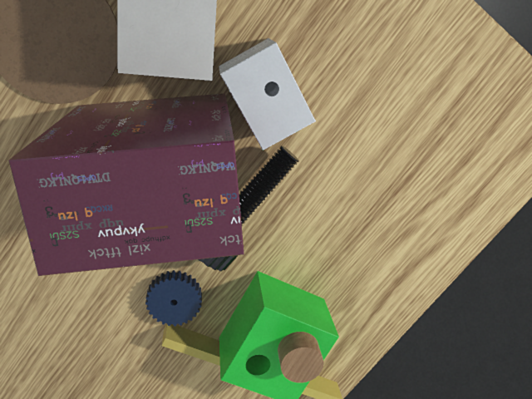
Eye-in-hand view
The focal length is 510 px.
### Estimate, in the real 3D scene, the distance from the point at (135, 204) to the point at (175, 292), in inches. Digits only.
7.6

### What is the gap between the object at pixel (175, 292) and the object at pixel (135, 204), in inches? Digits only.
3.4

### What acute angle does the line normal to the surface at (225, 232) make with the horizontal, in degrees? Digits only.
90

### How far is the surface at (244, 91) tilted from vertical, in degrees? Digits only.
90

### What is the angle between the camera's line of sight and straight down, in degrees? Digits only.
22

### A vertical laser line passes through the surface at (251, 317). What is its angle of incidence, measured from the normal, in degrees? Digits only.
90

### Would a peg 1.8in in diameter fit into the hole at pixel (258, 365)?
no

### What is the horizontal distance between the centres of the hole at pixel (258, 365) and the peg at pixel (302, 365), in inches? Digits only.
1.4

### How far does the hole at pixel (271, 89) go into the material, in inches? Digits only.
0.8

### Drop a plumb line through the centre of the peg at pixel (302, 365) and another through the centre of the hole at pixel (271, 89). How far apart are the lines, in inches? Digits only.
8.4

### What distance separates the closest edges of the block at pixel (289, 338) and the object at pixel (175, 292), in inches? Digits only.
1.3

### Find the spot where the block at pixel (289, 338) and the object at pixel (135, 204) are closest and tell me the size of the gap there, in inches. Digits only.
3.8

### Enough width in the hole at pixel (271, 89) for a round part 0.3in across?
yes

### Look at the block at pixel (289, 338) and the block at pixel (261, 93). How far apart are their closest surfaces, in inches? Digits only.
4.9

